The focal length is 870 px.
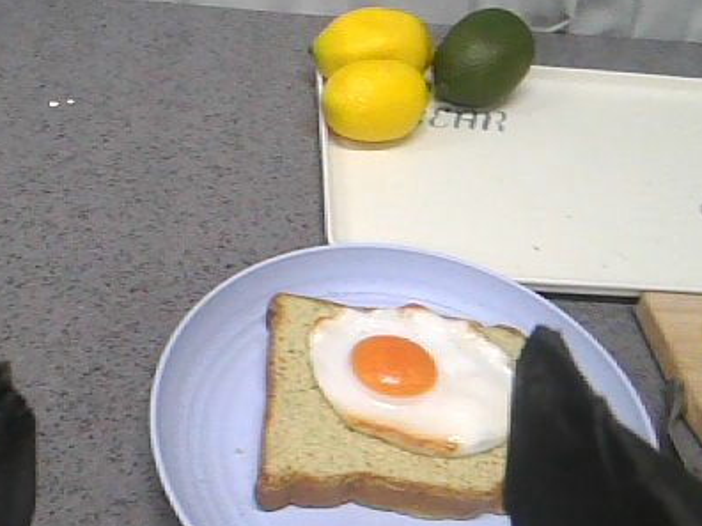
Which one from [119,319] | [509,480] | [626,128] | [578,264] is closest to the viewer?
[509,480]

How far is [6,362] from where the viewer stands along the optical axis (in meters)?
0.419

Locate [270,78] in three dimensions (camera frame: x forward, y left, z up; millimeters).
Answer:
(666, 62, 143)

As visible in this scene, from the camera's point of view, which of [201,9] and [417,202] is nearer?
[417,202]

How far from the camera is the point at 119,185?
539 mm

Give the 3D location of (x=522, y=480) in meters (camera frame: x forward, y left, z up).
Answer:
(0.111, -0.021, -0.027)

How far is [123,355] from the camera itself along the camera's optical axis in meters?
0.434

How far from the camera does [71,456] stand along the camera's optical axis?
1.262 ft

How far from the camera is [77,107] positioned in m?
0.602

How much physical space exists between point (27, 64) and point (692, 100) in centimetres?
52.1

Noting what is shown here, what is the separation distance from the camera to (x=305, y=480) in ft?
1.198

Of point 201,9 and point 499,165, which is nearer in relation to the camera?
point 499,165

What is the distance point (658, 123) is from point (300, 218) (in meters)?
0.313

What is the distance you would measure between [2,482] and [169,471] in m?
0.263

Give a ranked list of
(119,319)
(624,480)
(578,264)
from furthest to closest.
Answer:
(578,264) → (119,319) → (624,480)

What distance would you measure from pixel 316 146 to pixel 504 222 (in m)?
0.140

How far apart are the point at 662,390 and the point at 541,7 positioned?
0.433m

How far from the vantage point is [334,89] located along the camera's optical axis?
0.585m

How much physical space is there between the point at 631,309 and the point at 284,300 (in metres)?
0.207

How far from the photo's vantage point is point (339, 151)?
0.597 meters

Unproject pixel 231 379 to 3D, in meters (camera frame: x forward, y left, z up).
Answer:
(0.414, 0.057, -0.056)

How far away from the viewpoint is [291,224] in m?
0.533
